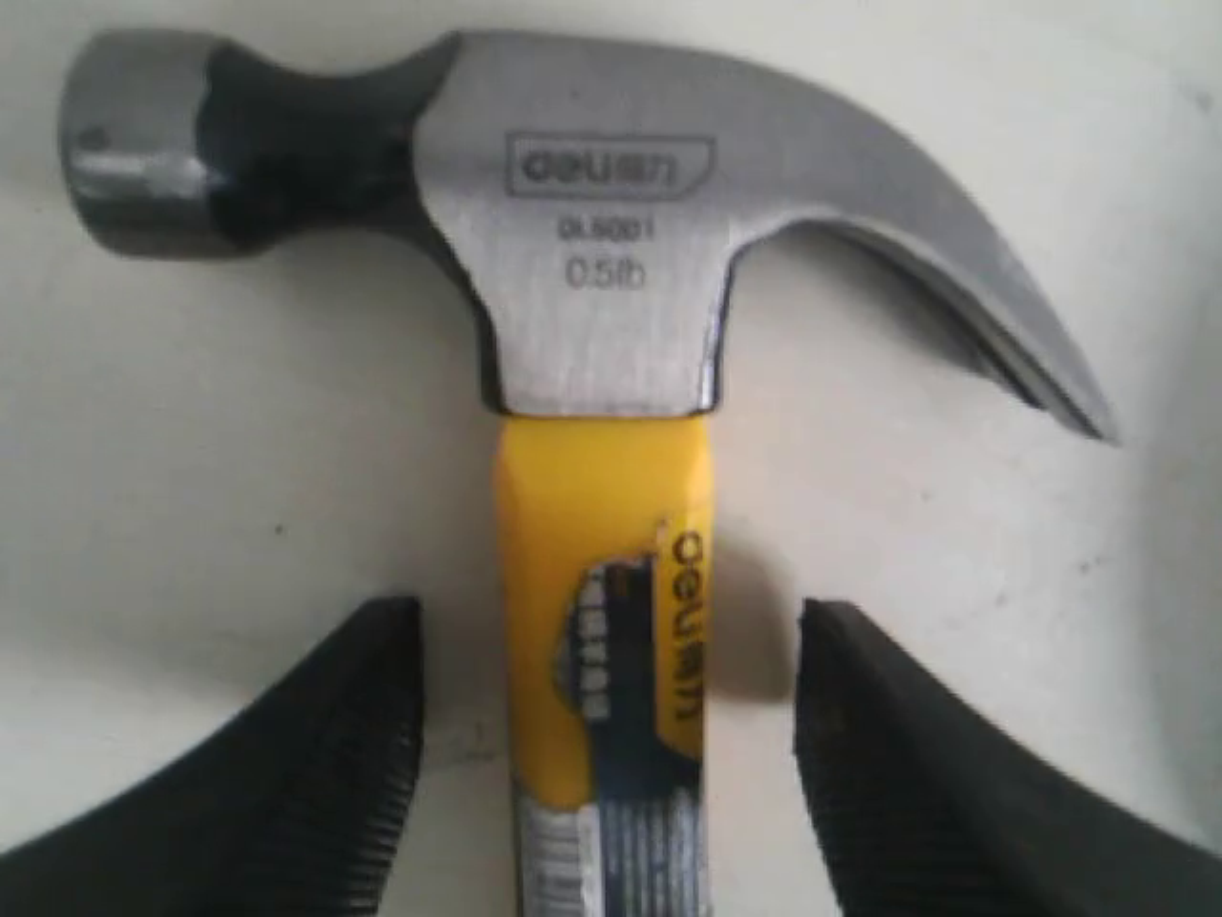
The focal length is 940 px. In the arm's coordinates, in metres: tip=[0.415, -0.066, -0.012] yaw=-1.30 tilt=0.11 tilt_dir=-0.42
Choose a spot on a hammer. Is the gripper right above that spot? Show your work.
Hammer: at (587, 182)
Spot straight below the gripper: (620, 666)
Error right in the picture ≈ -0.005 m
Error up in the picture ≈ 0.061 m
Picture right, in the arm's axes = (cos(yaw), sin(yaw)) = (cos(-1.30), sin(-1.30)) = (0.267, -0.964)
Picture up, in the arm's axes = (-sin(yaw), cos(yaw)) = (0.964, 0.267)
Move = error right * picture right + error up * picture up = -0.005 * (0.267, -0.964) + 0.061 * (0.964, 0.267) = (0.057, 0.021) m
Target = tip + move = (0.415, -0.066) + (0.057, 0.021) = (0.472, -0.045) m
Distance to move = sqrt(0.057^2 + 0.021^2) = 0.061 m
Lined up (within 0.02 m)? 0.061 >= 0.02, so no
